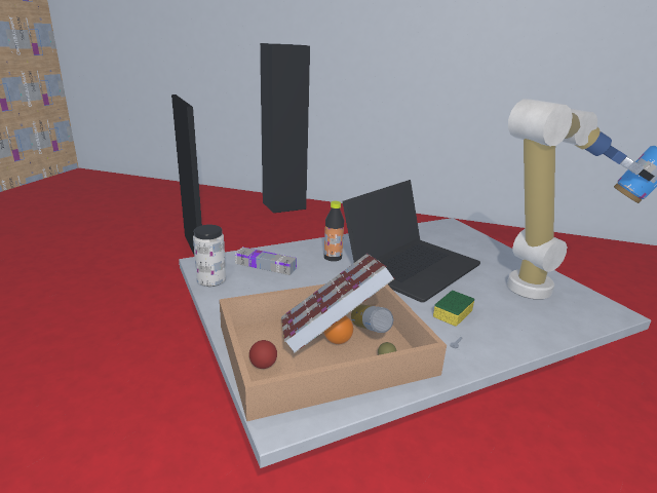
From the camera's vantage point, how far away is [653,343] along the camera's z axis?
2.129 metres

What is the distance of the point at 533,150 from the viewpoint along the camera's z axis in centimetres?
105.1

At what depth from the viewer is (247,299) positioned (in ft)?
3.394

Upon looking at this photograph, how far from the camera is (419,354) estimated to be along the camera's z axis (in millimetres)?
886

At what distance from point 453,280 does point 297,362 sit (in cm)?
55.9

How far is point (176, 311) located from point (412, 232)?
1274mm

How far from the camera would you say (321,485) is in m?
1.377

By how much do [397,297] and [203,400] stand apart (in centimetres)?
97.8

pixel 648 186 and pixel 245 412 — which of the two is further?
pixel 648 186

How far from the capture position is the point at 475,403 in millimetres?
1722

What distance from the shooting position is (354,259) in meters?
1.311

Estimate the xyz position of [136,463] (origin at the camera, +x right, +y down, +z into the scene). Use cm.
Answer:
(-59.8, 67.4, 141.7)

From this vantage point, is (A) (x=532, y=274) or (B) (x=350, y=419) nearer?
(B) (x=350, y=419)

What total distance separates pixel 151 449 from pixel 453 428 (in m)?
1.017

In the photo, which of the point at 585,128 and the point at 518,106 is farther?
the point at 585,128

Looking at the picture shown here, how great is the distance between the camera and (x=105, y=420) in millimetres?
1568

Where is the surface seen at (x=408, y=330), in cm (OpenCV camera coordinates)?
(17.8, 18.7, 102.0)
